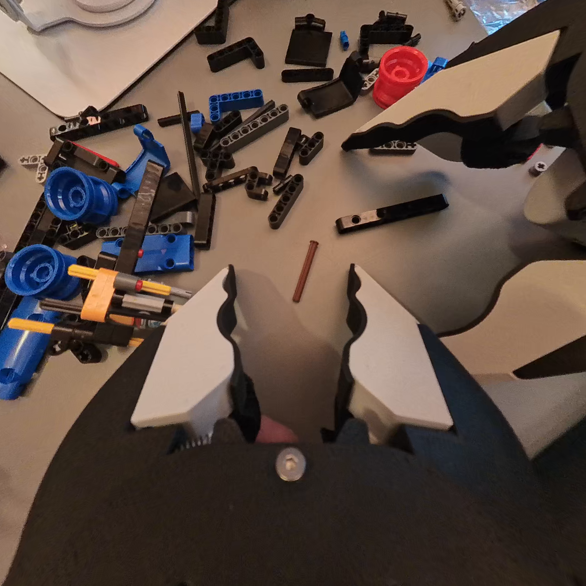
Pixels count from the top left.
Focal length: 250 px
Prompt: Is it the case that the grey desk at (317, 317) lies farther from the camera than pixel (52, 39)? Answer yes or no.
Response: no

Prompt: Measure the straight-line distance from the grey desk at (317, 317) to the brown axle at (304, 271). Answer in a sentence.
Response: Going straight from the grey desk at (317, 317) to the brown axle at (304, 271) covers 29mm.

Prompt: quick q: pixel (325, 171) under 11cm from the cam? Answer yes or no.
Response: no

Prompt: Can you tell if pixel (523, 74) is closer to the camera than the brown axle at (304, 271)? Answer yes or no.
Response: yes

